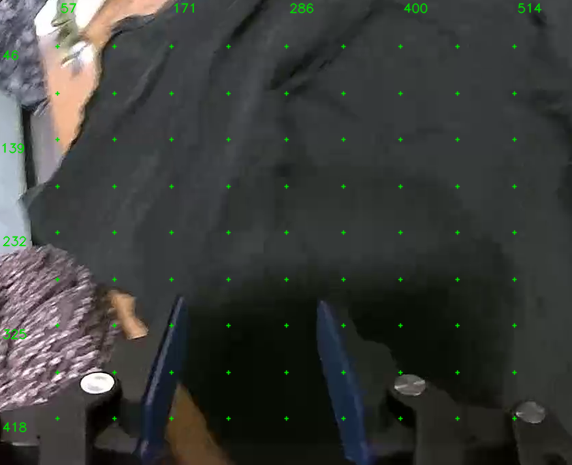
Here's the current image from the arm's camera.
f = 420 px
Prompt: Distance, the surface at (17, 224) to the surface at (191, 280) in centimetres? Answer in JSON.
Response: {"value_cm": 101.0}

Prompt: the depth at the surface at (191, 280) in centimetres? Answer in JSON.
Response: {"value_cm": 15.9}

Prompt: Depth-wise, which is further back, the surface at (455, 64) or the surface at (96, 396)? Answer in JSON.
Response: {"value": "surface at (455, 64)"}

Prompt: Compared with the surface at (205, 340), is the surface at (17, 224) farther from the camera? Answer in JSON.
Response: {"value": true}

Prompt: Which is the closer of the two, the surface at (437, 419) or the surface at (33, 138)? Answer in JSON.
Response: {"value": "surface at (437, 419)"}

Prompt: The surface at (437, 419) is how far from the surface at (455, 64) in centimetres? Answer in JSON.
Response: {"value_cm": 13.7}

